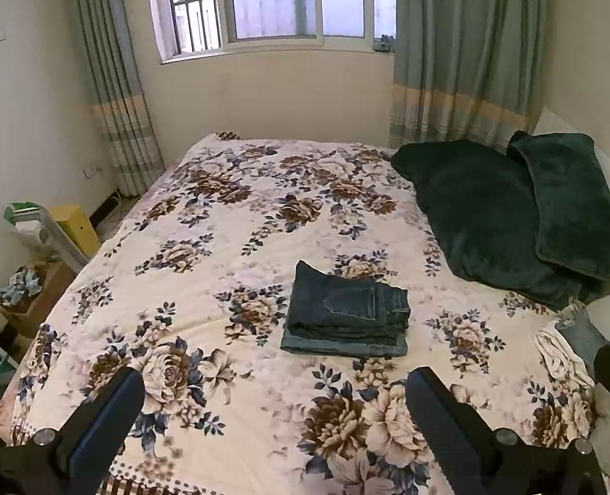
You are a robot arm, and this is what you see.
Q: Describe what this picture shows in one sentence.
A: A bed with a floral cover holds a stack of folded jeans and some dark green bedding, with curtains and a window behind it and dark gripper parts at the bottom edge.
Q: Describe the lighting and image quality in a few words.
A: Soft indoor daylight, slightly grainy.
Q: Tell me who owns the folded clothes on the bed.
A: The photo can't show who owns them, so I can't tell.
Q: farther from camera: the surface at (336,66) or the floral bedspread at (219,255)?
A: surface at (336,66)
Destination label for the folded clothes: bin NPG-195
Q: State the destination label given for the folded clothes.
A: The destination label is bin NPG-195.
